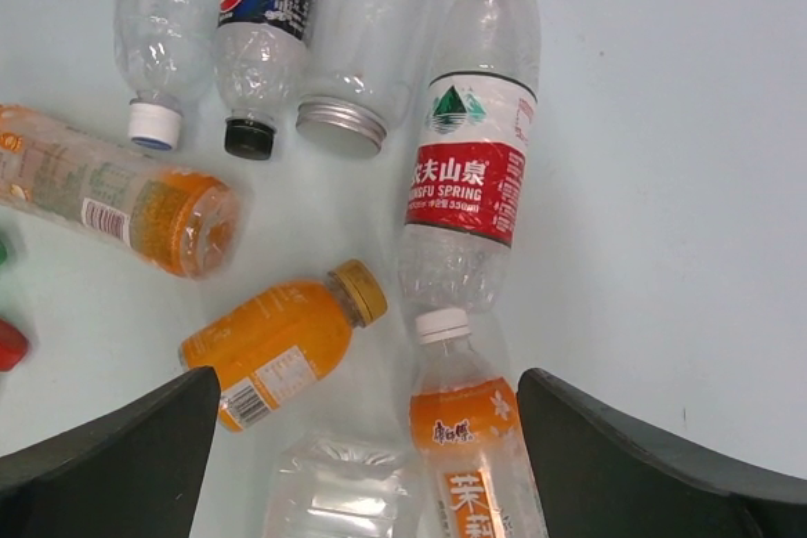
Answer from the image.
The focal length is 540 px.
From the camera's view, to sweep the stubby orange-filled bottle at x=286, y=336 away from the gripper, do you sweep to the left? Yes.
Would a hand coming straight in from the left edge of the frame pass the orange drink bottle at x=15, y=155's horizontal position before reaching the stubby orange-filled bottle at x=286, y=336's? Yes.
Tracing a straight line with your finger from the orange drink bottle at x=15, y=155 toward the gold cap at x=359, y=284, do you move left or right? Right.
